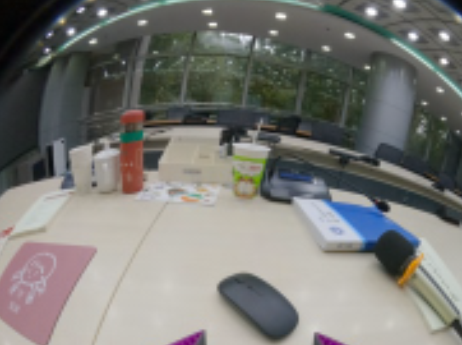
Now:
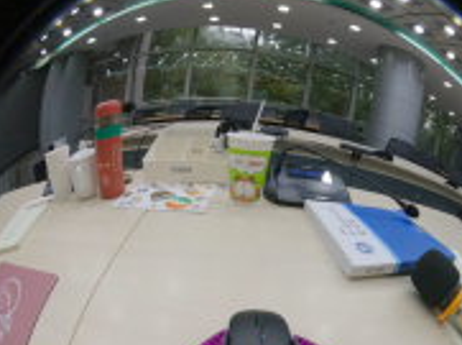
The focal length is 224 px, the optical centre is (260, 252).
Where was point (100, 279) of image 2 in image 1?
[138, 249]
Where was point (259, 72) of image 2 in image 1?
[253, 77]
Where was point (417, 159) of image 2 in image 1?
[406, 164]
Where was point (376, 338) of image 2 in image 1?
[344, 290]
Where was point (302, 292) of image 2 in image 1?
[289, 258]
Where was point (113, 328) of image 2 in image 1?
[154, 279]
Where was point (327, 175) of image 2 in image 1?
[313, 178]
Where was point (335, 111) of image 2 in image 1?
[327, 116]
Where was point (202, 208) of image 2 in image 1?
[212, 202]
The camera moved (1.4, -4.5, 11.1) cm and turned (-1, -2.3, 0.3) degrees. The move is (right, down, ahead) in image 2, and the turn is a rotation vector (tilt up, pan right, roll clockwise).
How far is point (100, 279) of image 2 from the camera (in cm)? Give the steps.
In image 1: (138, 249)
Lens distortion: too large to triangulate
Depth by eye ≈ 23.0 cm
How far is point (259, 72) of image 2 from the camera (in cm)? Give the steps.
In image 1: (253, 77)
Lens distortion: too large to triangulate
Depth by eye ≈ 364.4 cm
